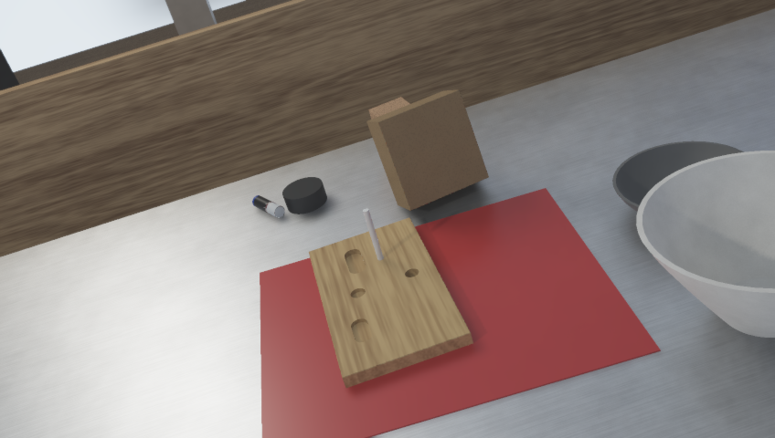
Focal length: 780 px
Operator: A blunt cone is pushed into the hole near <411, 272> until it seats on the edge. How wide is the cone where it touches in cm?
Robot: 1.3
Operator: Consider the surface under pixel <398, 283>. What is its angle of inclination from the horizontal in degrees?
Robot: 0
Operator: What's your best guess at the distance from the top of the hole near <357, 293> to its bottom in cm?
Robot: 0.4
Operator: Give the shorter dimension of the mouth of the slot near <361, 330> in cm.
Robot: 1.5
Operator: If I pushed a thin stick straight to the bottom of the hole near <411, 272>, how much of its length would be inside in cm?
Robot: 0.7
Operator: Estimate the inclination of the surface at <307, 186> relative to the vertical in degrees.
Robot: 90
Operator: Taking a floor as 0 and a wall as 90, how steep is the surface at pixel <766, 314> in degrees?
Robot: 58
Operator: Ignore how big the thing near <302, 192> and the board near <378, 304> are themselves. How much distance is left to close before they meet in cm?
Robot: 10.2
